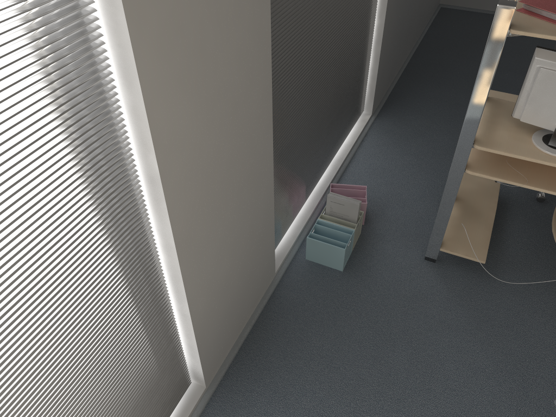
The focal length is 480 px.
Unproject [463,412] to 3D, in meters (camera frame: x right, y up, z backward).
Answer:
(0.89, -0.98, -2.30)

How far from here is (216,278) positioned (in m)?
2.10

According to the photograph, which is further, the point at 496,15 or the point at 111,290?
the point at 496,15

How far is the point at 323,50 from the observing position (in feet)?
9.12

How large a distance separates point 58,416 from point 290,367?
4.20ft

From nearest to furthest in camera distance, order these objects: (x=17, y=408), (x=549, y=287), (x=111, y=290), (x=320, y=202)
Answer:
(x=17, y=408)
(x=111, y=290)
(x=549, y=287)
(x=320, y=202)

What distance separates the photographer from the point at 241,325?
2.59 meters

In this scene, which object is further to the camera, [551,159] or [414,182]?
[414,182]

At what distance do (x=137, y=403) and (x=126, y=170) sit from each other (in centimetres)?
100

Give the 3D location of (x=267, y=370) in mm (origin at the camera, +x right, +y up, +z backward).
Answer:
(-54, -831, -2477)

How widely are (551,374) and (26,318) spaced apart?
2.43 metres

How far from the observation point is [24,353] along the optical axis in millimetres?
1249

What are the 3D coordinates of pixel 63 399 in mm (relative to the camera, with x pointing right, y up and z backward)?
(-646, -574, -1449)

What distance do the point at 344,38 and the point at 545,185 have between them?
150cm

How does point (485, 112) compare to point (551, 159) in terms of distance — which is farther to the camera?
point (485, 112)

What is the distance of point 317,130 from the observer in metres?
3.10

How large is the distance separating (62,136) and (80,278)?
17.1 inches

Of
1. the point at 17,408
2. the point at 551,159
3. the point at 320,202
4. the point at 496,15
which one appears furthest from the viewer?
the point at 320,202

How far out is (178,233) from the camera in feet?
5.53

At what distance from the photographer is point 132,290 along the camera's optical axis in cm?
163

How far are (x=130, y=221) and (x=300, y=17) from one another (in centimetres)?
139

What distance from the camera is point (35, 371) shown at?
130 centimetres

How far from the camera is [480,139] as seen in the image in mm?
2454
